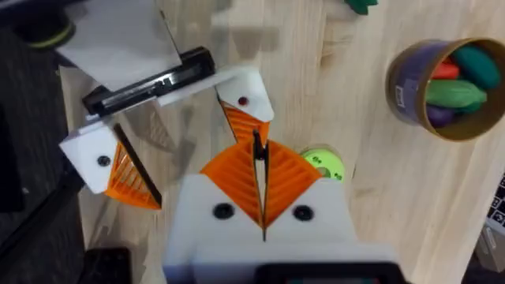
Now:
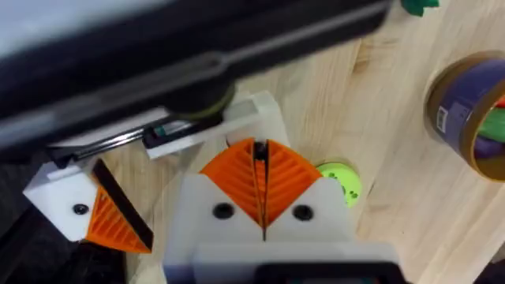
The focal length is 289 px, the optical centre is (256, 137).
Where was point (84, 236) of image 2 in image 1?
[106, 188]
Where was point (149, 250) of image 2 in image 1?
[159, 206]
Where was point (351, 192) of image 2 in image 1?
[335, 174]
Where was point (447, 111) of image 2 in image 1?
[402, 88]
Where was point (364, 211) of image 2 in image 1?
[351, 195]
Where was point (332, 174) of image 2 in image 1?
[316, 158]
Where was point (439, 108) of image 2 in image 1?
[396, 87]
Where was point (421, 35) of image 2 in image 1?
[371, 30]
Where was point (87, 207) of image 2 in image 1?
[109, 159]
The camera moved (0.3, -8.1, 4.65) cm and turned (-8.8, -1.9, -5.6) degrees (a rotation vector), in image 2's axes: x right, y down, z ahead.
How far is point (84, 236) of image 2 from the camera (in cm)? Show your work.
Match in image 1: (106, 188)
Lens distortion: small
Corrected for the turn = (106, 188) rotated by (8.8, 1.9, 5.6) degrees = (118, 129)
Disparity in y = 129 - 236 = -107 px
Pixels from centre = 129 - 137 = -8 px
Depth = (focal length * move down - pixels from centre * move ahead) / disparity = (289 * (-8.1) - (-8) * 4.65) / (-107) = (-2340.9 - (-37.2)) / (-107) = -2303.7 / (-107) = 21.5 cm
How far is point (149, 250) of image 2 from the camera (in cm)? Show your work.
Match in image 1: (159, 206)
Lens distortion: small
Corrected for the turn = (159, 206) rotated by (8.8, 1.9, 5.6) degrees = (168, 151)
Disparity in y = 151 - 250 = -99 px
Pixels from centre = 151 - 137 = 14 px
Depth = (focal length * move down - pixels from centre * move ahead) / disparity = (289 * (-8.1) - 14 * 4.65) / (-99) = (-2340.9 - 65.1) / (-99) = -2406 / (-99) = 24.3 cm
